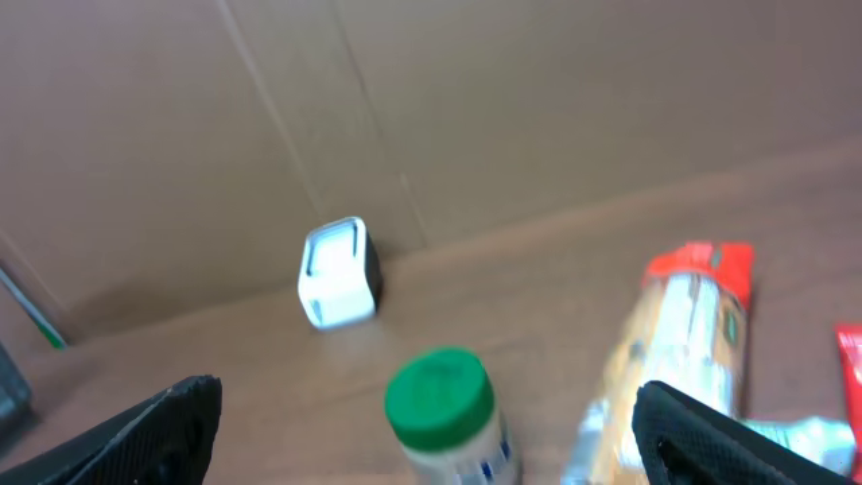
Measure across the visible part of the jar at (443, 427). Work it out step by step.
Real size ≈ 5.9 cm
Endpoints: (401, 444), (497, 408)
Apparent size = √((497 - 401)² + (444 - 408)²) = 103 px
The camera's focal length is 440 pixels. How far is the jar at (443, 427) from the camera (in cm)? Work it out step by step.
Depth = focal length · real size / apparent size = 440 · 5.9 / 103 = 25.2 cm
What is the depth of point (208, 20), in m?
0.561
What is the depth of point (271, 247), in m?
0.712
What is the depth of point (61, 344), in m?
0.919
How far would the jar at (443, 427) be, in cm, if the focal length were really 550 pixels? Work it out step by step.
Depth = focal length · real size / apparent size = 550 · 5.9 / 103 = 31.5 cm
